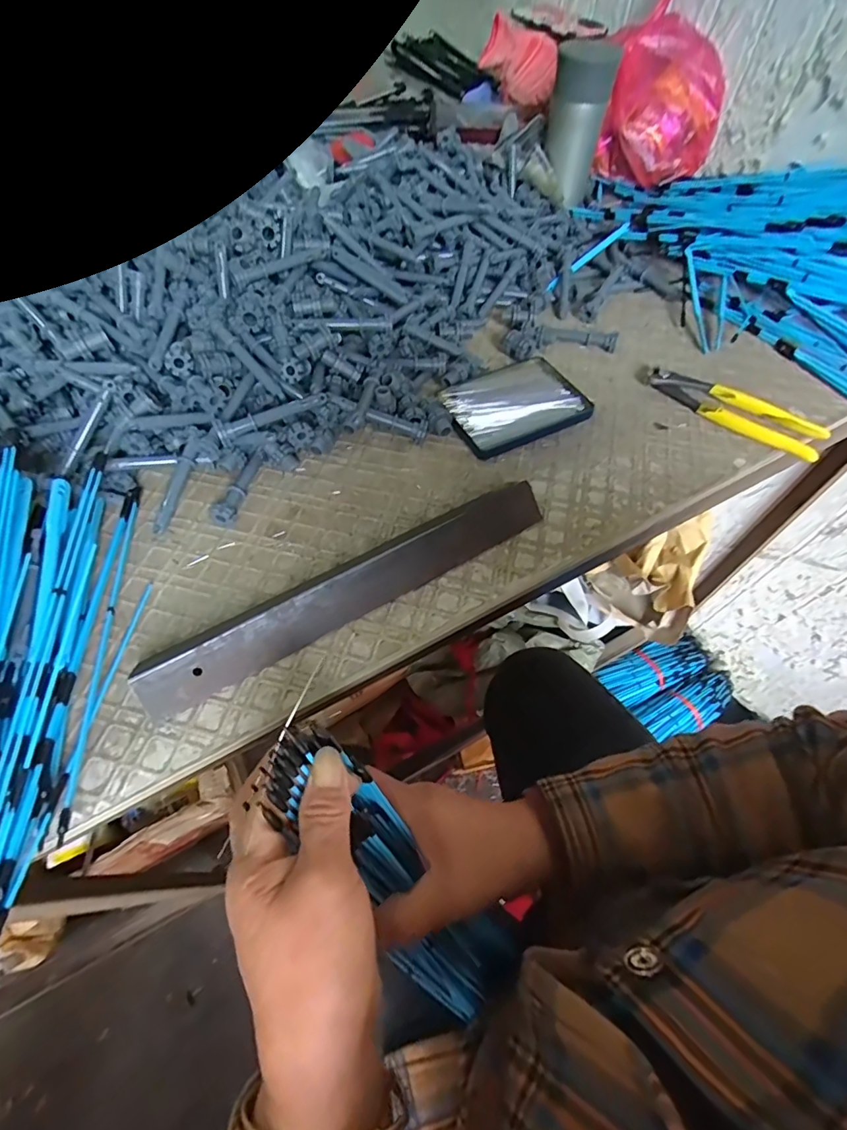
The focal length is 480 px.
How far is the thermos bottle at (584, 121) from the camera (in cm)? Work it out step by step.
Edges: (608, 39), (563, 205)
True size parallel to the image plane ≈ 21.1 cm
Size in pixels = √((608 − 563)² + (205 − 39)²) = 172 px
Distance from the camera = focal length × true size / size in pixels = 480 × 21.1 / 172 = 58.9 cm
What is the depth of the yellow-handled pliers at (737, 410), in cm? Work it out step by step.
Edges: (643, 378), (819, 451)
True size parallel to the image plane ≈ 18.5 cm
Size in pixels = √((819 − 643)² + (451 − 378)²) = 191 px
Distance from the camera = focal length × true size / size in pixels = 480 × 18.5 / 191 = 46.5 cm
